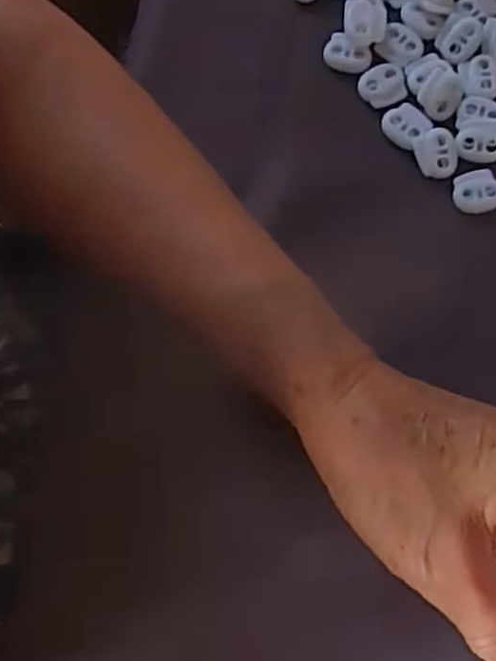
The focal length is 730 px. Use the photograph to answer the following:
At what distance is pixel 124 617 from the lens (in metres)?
0.302

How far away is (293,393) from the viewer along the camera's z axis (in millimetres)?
240

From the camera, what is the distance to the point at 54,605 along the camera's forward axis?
303 mm

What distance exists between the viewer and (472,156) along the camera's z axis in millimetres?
319

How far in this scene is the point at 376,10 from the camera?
0.335m

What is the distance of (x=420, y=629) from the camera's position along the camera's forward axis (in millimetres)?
291

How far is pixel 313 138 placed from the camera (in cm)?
33.2

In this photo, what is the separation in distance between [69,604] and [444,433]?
0.573 feet

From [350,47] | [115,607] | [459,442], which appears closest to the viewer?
[459,442]

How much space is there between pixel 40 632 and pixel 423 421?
17.8 cm

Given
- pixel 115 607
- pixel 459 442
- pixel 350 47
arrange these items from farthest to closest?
pixel 350 47 > pixel 115 607 > pixel 459 442

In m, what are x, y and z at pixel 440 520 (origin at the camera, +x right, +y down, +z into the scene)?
(0.058, 0.057, 0.211)

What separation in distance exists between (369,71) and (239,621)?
0.249 metres

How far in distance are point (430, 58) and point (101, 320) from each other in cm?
21.4

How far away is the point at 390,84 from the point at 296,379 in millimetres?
167

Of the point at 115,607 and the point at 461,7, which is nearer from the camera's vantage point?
the point at 115,607

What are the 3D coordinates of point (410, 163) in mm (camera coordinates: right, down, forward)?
(75, -76, 324)

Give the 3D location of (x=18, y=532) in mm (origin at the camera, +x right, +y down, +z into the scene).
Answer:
(-93, 83, 314)

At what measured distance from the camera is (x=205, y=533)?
32.2cm

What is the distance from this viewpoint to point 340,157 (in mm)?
326

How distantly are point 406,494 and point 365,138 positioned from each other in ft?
0.585

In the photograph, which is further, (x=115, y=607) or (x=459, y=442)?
(x=115, y=607)
